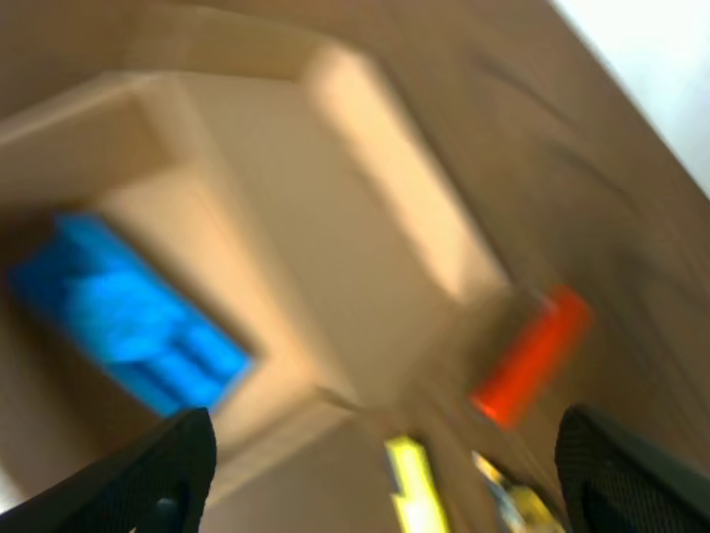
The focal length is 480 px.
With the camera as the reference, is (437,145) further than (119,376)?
Yes

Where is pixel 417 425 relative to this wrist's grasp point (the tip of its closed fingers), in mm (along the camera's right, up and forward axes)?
(38, -74, 230)

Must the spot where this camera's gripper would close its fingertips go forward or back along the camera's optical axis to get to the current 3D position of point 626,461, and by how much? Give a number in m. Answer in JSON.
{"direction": "back", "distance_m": 0.028}

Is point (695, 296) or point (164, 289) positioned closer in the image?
point (164, 289)

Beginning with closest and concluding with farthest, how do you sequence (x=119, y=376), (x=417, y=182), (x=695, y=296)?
(x=119, y=376) < (x=417, y=182) < (x=695, y=296)

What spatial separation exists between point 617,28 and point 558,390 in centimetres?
29.8

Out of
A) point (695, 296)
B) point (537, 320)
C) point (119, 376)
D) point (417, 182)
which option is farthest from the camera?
point (695, 296)

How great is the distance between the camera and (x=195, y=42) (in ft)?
1.145

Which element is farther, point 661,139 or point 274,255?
point 661,139

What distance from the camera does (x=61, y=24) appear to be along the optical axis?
1.107 ft

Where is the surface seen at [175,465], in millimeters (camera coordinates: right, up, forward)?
(-30, -34, 83)

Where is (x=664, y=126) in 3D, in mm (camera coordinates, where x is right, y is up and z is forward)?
(263, 119, 390)

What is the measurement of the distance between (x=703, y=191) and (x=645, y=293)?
112 millimetres

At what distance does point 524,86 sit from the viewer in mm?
382

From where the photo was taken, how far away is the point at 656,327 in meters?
0.362

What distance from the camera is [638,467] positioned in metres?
0.065

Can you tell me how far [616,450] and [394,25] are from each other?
37.4 centimetres

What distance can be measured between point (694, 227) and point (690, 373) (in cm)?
12.1

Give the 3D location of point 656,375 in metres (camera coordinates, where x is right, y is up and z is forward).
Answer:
(0.232, -0.084, 0.356)

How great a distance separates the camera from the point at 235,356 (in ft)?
0.970

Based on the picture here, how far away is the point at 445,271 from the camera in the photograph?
337 mm

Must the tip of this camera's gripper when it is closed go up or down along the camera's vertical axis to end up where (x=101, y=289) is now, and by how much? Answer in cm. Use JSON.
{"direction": "up", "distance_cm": 2.1}

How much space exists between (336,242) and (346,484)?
0.161 meters

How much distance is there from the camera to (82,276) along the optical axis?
291 mm

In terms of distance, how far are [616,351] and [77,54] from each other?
0.442 m

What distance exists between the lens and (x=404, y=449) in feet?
1.009

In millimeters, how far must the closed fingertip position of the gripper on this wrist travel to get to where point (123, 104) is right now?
221
